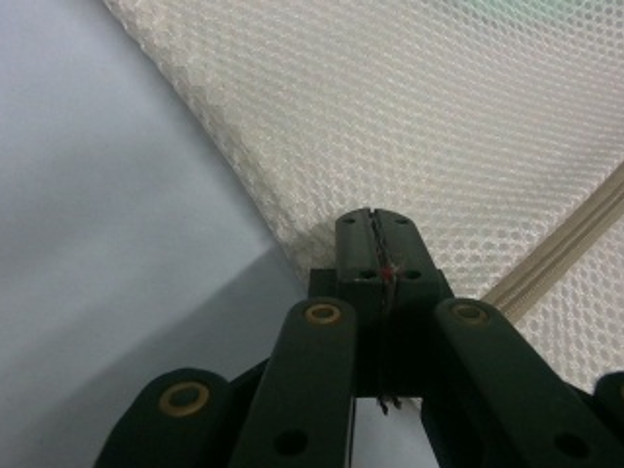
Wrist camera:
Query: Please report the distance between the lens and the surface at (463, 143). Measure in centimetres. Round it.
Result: 13 cm
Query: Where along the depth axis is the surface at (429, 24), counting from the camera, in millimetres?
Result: 138 mm
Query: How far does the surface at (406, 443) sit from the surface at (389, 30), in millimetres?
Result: 119 mm
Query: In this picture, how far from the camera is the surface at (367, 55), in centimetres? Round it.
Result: 13 cm
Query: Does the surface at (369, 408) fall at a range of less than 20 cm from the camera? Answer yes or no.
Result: yes
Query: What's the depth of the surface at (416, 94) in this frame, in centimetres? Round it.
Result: 13 cm
